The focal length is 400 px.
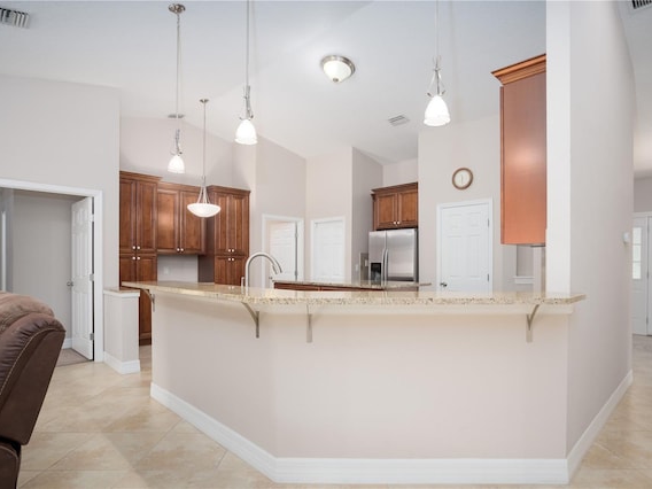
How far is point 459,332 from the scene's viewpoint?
6.60ft

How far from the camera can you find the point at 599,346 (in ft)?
8.59

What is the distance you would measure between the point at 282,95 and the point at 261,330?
13.3ft

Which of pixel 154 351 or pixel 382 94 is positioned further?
pixel 382 94

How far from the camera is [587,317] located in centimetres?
235

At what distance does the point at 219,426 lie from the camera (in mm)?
2515

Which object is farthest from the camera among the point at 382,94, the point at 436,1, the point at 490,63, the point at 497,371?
the point at 382,94

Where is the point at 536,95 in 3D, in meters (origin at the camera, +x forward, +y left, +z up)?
(2.36, -1.26, 0.89)

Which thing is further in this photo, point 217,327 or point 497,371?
point 217,327

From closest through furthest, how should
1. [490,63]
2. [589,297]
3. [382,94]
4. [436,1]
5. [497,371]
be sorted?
1. [497,371]
2. [589,297]
3. [436,1]
4. [490,63]
5. [382,94]

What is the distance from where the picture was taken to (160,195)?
5744 millimetres

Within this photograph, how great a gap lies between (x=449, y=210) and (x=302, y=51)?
267 centimetres

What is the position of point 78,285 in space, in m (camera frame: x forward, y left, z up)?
(5.10, 3.03, -0.50)

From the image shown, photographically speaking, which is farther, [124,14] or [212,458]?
[124,14]

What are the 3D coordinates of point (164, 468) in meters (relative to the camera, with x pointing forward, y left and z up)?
(2.23, 0.87, -1.22)

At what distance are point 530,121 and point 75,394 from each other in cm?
410

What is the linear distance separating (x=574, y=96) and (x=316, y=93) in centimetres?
355

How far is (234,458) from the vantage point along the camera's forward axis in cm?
230

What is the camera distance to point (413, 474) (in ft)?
6.55

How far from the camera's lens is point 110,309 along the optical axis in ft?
14.9

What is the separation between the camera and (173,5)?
333cm

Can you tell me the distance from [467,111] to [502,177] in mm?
2743

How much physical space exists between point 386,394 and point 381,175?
5375mm
